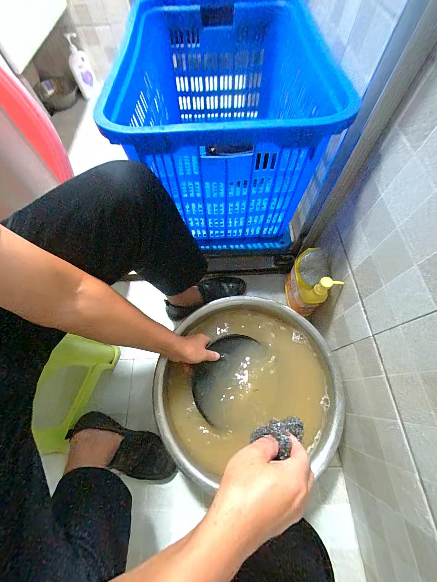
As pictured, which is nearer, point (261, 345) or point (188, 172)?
point (188, 172)

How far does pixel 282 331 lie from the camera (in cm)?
63.7

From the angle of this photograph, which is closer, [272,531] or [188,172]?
[272,531]

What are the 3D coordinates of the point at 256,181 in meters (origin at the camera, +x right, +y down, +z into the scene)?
(0.083, -0.241, 0.483)

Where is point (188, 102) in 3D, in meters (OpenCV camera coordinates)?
(-0.112, -0.716, 0.837)

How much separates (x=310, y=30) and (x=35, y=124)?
686 millimetres

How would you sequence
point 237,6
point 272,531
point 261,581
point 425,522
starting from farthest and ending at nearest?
point 237,6
point 261,581
point 425,522
point 272,531

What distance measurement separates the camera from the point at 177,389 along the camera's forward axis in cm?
57.2

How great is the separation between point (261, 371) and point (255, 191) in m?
0.446

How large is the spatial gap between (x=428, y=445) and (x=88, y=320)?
0.555 m

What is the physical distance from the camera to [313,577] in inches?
18.92

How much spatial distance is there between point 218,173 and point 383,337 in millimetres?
455

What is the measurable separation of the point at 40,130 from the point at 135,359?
26.81 inches

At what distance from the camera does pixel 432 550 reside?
332 millimetres

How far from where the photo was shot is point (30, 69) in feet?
3.902

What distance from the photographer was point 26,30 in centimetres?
83.7

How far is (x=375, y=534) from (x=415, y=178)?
71.0 cm

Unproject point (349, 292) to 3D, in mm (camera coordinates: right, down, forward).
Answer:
(306, 5, 515)

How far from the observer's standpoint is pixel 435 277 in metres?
0.310

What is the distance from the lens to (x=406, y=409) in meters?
0.367

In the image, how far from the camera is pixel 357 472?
1.750ft

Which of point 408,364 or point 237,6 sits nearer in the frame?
point 408,364

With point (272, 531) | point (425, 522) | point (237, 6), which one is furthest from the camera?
point (237, 6)
